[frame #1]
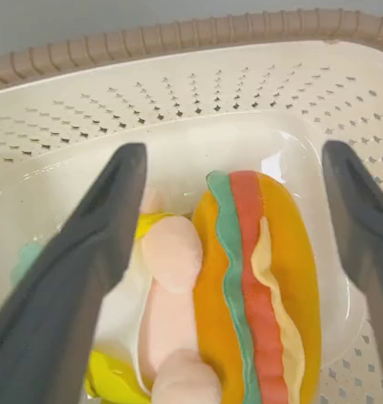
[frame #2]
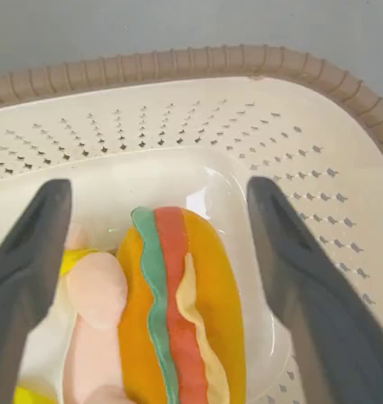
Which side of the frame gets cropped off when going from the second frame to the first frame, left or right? right
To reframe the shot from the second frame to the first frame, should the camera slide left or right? left
